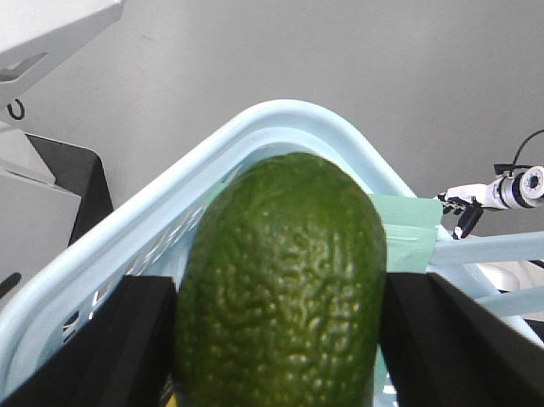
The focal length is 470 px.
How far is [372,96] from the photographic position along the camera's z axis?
1.253 m

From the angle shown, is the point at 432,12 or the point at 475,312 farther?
the point at 432,12

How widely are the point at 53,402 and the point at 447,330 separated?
2.82 inches

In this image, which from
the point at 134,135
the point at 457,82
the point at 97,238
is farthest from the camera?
the point at 457,82

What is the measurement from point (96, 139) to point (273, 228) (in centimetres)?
104.3

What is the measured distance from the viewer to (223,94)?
3.801ft

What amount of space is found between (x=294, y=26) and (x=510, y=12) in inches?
27.34

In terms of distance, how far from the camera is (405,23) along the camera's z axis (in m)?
1.284

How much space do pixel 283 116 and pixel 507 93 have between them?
4.109ft

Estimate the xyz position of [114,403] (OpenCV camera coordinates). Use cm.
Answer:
(-2.4, 3.1, 7.4)

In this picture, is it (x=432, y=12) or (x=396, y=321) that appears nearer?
(x=396, y=321)

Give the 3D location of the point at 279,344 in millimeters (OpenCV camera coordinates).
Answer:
(2, 28, 96)

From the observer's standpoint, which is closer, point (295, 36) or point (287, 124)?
point (287, 124)

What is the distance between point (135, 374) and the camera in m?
0.082

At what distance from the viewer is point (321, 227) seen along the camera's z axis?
0.105 meters

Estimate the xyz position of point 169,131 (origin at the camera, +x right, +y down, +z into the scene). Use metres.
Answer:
(-0.238, -0.169, 1.087)

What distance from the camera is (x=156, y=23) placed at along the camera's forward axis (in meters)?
1.151

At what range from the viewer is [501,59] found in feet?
4.325

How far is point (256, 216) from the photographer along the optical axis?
0.350 ft

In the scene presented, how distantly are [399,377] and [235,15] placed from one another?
119.4cm

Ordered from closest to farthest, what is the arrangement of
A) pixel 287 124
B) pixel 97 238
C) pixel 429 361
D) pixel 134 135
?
pixel 429 361 < pixel 97 238 < pixel 287 124 < pixel 134 135

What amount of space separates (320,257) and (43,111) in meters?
1.234

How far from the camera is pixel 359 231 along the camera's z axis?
109mm
